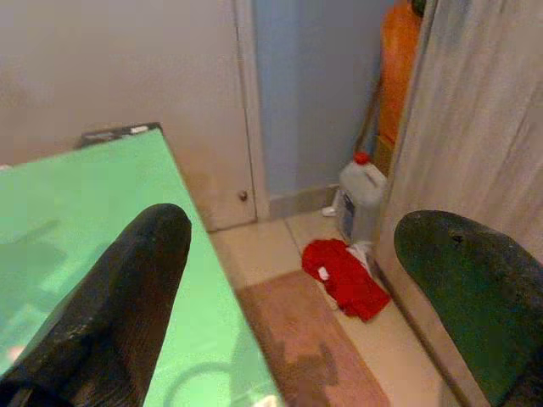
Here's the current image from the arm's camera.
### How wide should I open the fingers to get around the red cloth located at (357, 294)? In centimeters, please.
12.1 centimeters.

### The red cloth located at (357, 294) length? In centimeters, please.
26.3 centimeters.

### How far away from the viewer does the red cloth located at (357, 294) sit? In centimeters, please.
89.7 centimeters.

